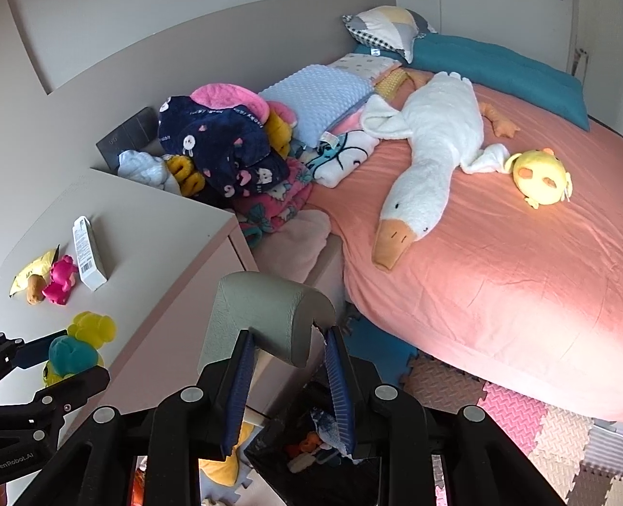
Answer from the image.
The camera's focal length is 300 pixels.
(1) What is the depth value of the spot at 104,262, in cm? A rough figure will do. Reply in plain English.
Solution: The camera is separated from the spot at 104,262 by 32 centimeters.
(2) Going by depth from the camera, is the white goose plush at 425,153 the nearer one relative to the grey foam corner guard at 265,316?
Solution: Nope.
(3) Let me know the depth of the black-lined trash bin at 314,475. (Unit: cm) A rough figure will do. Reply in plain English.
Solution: The camera is separated from the black-lined trash bin at 314,475 by 67 centimeters.
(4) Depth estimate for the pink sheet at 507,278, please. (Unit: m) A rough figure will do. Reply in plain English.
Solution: The pink sheet at 507,278 is at a depth of 0.56 meters.
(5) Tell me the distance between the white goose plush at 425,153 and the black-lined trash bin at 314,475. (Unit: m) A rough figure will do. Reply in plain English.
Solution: As the crow flies, the white goose plush at 425,153 to the black-lined trash bin at 314,475 is 0.93 meters.
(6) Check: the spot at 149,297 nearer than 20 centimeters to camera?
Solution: Nope.
